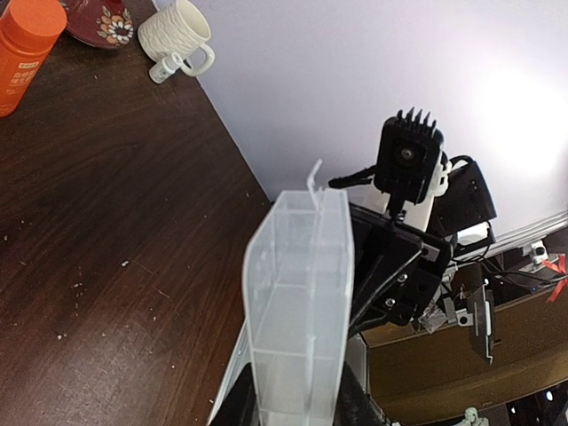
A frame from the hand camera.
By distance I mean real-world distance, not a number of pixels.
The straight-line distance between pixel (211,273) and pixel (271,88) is 38.5cm.
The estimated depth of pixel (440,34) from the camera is 44.6cm.
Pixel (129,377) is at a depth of 22.2cm.
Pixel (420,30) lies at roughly 45.2cm from the camera.
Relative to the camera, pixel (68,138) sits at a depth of 23.9cm.
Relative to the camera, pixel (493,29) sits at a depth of 41.3cm.
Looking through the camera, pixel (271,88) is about 56.0cm away.
